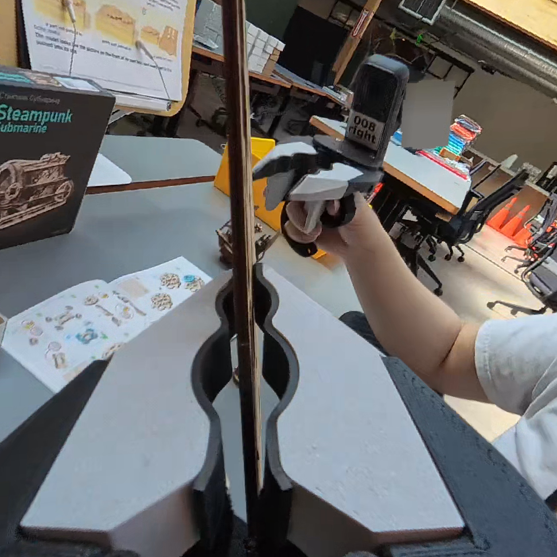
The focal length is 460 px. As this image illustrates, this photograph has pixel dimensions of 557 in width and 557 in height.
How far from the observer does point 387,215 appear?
317.8 centimetres

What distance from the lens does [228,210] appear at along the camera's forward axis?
88.7 centimetres

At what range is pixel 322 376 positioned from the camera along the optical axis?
0.297 feet

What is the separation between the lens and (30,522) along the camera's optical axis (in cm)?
6.1

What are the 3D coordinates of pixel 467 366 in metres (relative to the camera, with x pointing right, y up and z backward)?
(0.230, -0.113, -0.576)

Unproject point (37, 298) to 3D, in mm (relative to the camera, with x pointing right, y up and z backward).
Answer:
(-234, -22, -433)

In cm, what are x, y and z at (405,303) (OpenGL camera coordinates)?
(15.0, -3.4, -56.2)

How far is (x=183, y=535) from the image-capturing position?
0.07 m

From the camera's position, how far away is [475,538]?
0.204 ft

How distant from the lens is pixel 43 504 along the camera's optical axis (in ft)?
0.21

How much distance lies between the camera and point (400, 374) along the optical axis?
9.1 cm

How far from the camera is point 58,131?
1.446 feet
